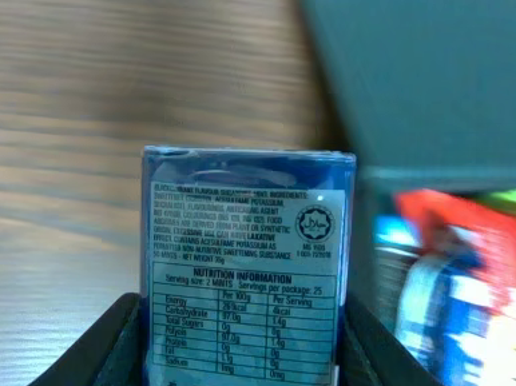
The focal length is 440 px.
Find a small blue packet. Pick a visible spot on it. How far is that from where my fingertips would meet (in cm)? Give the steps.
Where the fingertips would meet: at (229, 317), depth: about 9.5 cm
Small blue packet: at (246, 211), depth: about 7.4 cm
Forward = object depth - fingertip depth = 7.4 - 9.5 = -2.1 cm
Right of the fingertips: about 0.3 cm
Down from the fingertips: about -2.6 cm
Straight-line distance = sqrt(forward^2 + right^2 + down^2) = sqrt((-2.1)^2 + 0.3^2 + (-2.6)^2) = 3.4 cm
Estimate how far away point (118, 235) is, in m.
0.23
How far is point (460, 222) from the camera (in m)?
0.22
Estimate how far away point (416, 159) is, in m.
0.18
